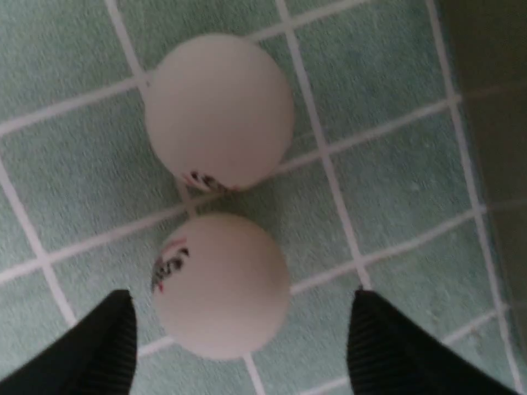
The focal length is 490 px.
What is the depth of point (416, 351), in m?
0.09
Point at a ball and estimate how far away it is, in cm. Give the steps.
Location: (220, 281)
Edge pixels: (193, 219), (247, 353)
Size in the image = sqrt((247 - 193)**2 + (353 - 219)**2) = 144 px
True size ~ 3.8 cm
Distance from the camera = focal length * true size / size in the image = 490 * 3.8 / 144 = 12.9 cm
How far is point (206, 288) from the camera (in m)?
0.12
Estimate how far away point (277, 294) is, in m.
0.13
